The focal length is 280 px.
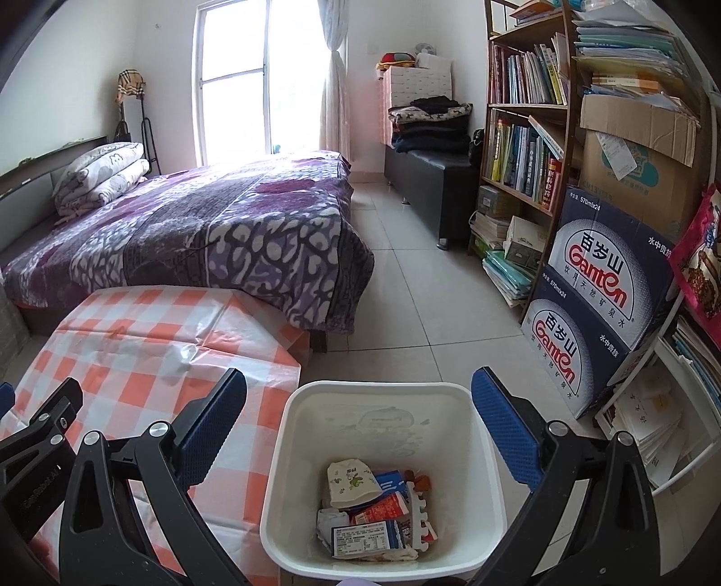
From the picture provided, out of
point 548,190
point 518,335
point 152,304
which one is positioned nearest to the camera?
point 152,304

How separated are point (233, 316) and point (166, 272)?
240mm

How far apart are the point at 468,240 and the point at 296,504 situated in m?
1.19

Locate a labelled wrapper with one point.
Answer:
[367, 537]

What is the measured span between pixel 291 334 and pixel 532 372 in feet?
2.06

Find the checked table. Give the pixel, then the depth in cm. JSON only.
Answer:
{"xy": [135, 356], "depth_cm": 31.6}

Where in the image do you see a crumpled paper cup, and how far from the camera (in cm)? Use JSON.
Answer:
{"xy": [349, 482], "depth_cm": 37.4}

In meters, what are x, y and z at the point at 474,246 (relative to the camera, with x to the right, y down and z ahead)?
(0.494, -0.206, 1.124)

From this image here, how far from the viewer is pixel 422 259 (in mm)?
1143

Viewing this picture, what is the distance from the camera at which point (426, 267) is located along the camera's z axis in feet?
3.56

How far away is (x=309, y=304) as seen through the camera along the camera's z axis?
1.690 feet

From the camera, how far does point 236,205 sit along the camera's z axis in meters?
0.62

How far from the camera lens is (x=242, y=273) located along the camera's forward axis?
51.5cm

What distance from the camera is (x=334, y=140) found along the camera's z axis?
209.0 centimetres

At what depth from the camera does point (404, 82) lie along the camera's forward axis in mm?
1488

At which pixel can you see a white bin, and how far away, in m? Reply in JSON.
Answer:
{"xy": [383, 478], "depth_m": 0.399}

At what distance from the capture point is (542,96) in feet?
1.67

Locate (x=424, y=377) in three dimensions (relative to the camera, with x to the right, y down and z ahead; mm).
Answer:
(155, 202, 644)

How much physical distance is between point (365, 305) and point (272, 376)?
1.868 feet

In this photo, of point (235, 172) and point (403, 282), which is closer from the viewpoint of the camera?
point (403, 282)

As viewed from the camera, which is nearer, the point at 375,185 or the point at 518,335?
the point at 518,335
